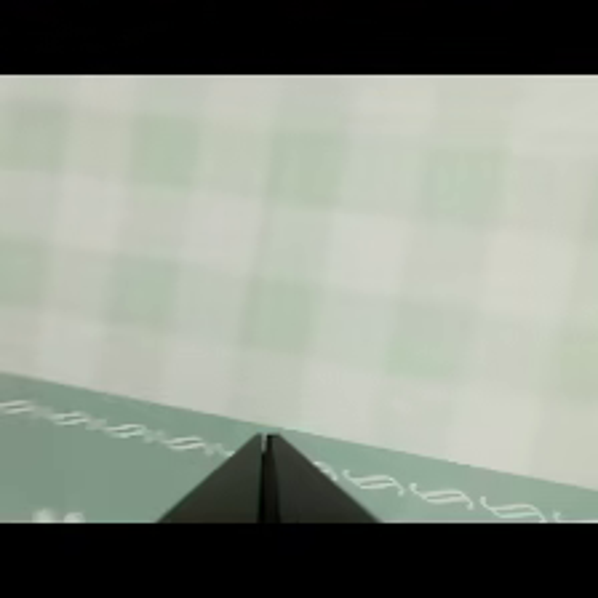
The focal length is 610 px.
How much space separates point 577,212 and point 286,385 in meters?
0.178

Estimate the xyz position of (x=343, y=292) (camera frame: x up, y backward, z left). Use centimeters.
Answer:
(2.2, -34.3, -4.7)

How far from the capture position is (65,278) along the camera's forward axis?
1.227 feet

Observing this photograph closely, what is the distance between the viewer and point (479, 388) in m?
0.327

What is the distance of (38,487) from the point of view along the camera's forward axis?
38.3 cm

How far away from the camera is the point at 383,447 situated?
34.5cm

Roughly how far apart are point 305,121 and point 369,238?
76 mm

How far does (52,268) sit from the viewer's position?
37.5 cm

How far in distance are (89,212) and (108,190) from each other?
1.7 cm

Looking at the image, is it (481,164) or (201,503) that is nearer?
(201,503)

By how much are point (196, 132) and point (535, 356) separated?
0.739 ft

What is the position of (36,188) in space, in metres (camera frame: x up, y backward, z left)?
(0.088, -0.375, 0.137)

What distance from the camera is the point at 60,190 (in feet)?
1.224

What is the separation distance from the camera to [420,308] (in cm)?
33.5

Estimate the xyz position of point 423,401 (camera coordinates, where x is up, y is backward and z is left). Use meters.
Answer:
(-0.038, -0.338, -0.090)

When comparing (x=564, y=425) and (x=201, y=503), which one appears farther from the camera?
(x=564, y=425)

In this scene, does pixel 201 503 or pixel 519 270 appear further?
pixel 519 270

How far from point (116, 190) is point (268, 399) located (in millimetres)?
154

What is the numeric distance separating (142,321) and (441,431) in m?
0.183

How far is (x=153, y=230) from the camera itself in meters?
0.364

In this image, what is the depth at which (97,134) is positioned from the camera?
14.47 inches
